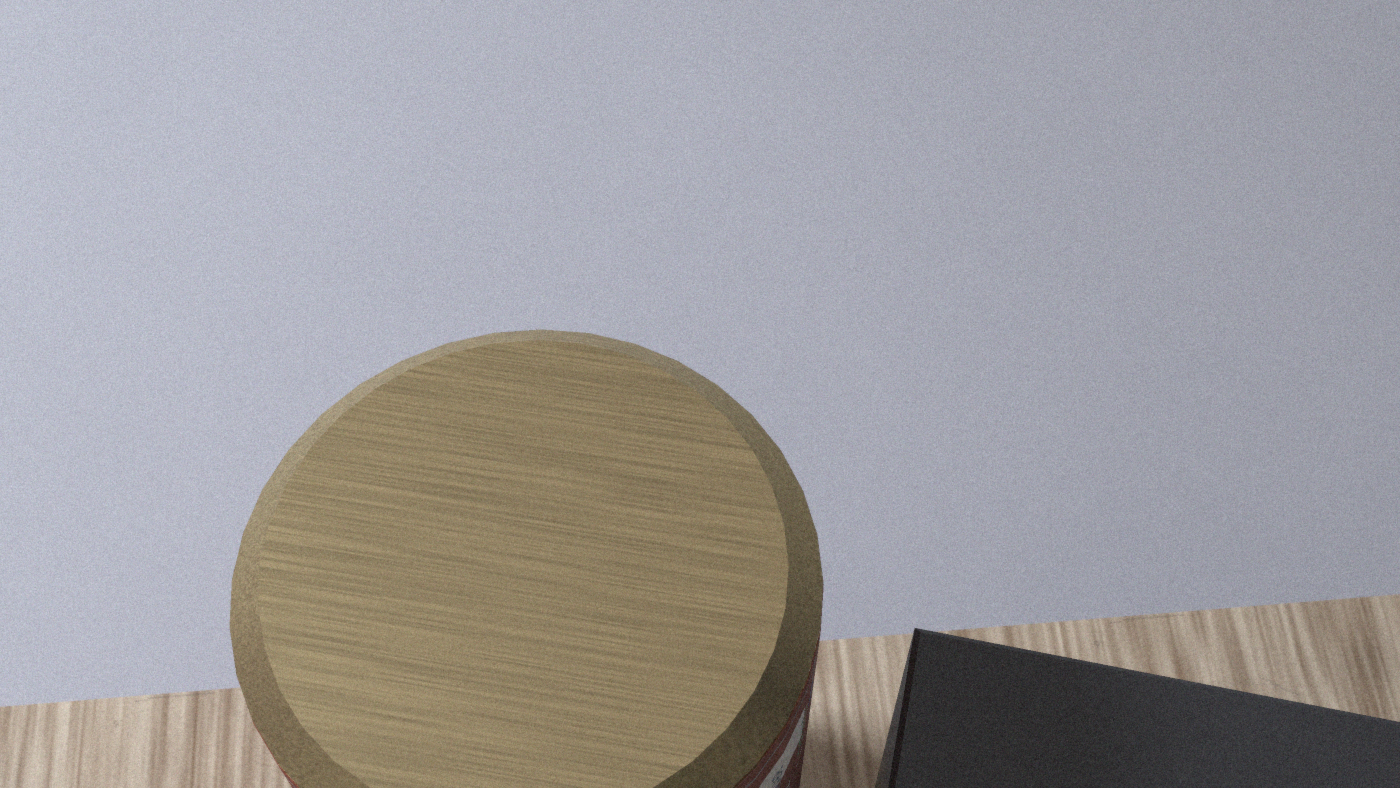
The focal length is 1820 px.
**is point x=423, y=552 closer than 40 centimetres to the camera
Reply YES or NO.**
YES.

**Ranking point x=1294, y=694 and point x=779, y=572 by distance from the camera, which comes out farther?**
Point x=1294, y=694.

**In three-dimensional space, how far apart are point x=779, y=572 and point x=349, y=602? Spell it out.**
Five centimetres.

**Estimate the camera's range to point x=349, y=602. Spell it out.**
Twenty centimetres.

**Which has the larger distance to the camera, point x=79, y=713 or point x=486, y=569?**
Point x=79, y=713.

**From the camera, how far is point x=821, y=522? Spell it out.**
Thirty-four centimetres.

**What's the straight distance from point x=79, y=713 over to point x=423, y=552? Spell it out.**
Fifteen centimetres.

